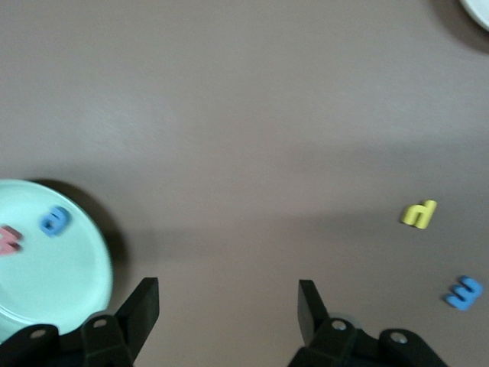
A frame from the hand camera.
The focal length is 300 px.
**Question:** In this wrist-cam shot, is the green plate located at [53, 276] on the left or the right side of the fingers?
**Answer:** Left.

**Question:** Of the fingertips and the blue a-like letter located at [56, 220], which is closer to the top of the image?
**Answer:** The blue a-like letter located at [56, 220].

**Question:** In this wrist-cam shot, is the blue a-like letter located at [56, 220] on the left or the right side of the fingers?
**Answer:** Left.

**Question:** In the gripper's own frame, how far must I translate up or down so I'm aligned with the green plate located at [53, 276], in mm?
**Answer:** 60 millimeters down.

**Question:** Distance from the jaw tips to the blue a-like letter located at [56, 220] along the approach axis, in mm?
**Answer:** 167 millimeters.

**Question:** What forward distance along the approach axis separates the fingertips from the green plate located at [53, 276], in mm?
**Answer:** 180 millimeters.

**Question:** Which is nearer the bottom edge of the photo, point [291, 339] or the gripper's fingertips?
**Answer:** Point [291, 339].

